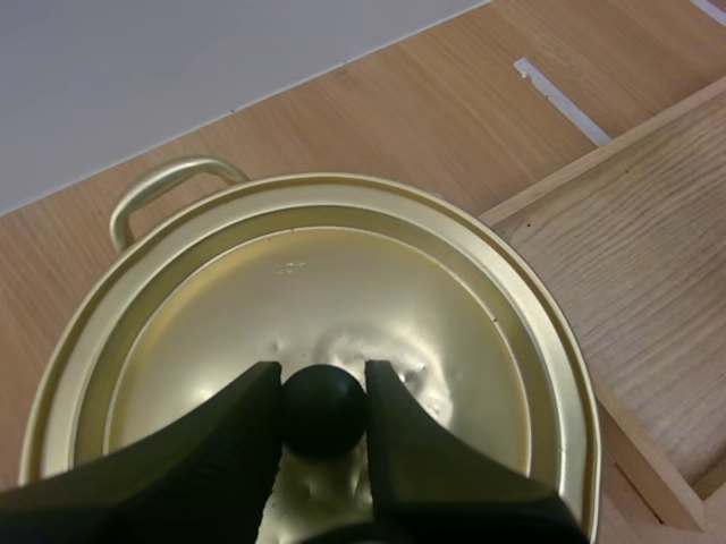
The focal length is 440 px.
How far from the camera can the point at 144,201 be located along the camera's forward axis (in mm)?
148

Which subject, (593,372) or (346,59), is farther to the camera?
(346,59)

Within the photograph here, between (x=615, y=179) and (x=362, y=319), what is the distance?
191 millimetres

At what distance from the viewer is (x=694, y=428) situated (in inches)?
7.98

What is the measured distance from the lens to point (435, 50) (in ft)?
1.00

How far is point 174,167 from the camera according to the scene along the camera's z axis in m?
0.15

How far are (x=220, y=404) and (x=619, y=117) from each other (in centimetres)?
30.4

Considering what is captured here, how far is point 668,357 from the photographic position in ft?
0.71

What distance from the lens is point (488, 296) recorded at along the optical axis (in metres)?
0.16

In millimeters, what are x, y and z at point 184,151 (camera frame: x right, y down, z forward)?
(-112, -72, 264)

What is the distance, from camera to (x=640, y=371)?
8.37 inches

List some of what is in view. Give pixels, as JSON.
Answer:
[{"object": "round black knob", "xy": [323, 410]}]

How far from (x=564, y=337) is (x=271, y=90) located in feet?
0.76

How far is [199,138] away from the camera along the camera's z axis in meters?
0.27

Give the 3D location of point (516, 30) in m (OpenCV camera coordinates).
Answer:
(0.105, -0.175, 0.316)

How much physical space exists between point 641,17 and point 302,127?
26.9cm

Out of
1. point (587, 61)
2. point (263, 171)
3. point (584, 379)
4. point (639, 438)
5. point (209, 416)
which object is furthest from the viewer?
point (587, 61)

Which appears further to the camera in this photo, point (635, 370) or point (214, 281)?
point (635, 370)
